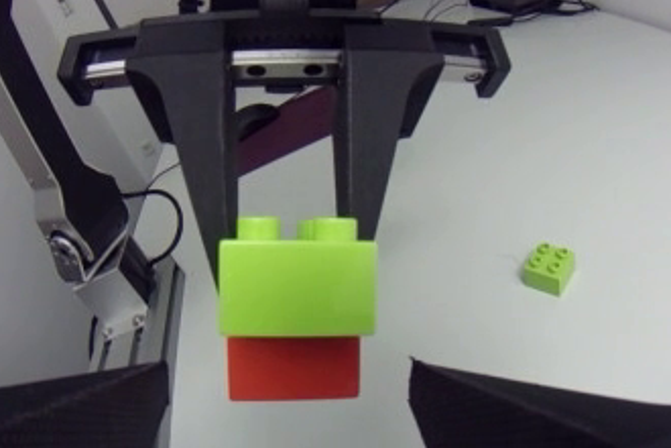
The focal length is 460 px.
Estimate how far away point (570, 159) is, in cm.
41.1
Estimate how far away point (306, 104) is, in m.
0.837
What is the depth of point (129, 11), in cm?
243.2
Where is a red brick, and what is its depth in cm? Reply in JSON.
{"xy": [291, 367], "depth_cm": 10.4}
